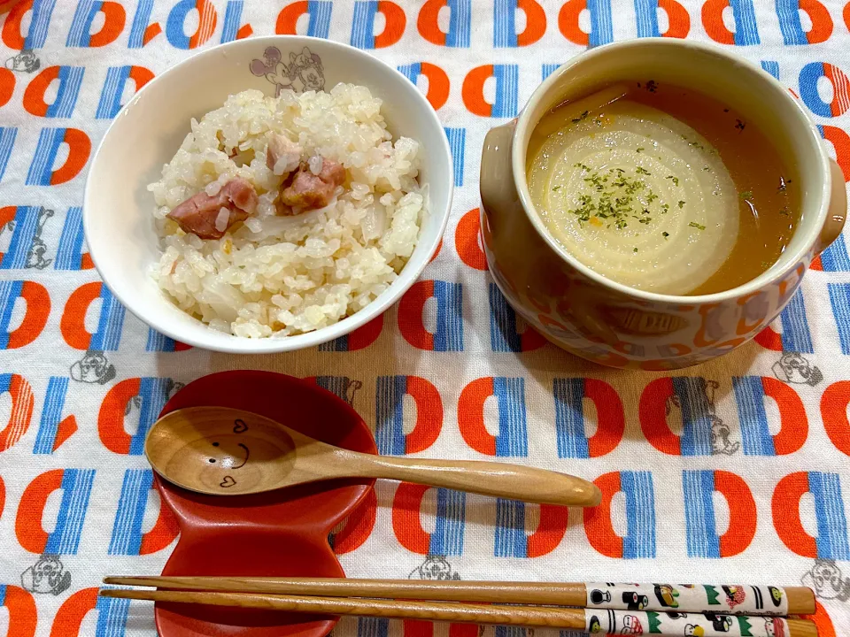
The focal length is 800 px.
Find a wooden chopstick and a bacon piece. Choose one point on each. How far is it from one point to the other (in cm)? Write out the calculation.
Wooden chopstick: pixel (454, 592), depth ≈ 24.5 cm
Bacon piece: pixel (211, 207), depth ≈ 26.4 cm
Offset in the image plane ≈ 14.4 cm
Depth offset = 26.4 - 24.5 = 1.9 cm
Straight-line distance = sqrt(offset in the image plane^2 + depth offset^2) = sqrt(14.4^2 + 1.9^2) = 14.5 cm
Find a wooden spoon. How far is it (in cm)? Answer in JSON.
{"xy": [311, 460], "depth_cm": 26.0}
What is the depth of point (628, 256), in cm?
24.6
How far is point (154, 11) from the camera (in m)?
0.35
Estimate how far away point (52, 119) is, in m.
0.33
